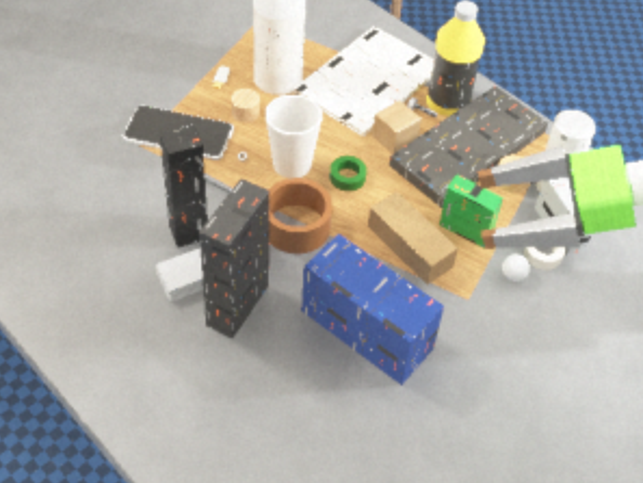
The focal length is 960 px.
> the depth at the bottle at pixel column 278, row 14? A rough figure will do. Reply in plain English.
The estimated depth of the bottle at pixel column 278, row 14 from the camera is 4 ft.
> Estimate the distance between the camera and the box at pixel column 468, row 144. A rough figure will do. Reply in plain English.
The depth of the box at pixel column 468, row 144 is 5 ft.
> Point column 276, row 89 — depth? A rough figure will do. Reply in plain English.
In this image, the depth of point column 276, row 89 is roughly 5 ft.
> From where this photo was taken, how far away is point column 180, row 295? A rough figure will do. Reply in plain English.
From the lens, point column 180, row 295 is about 4 ft away.
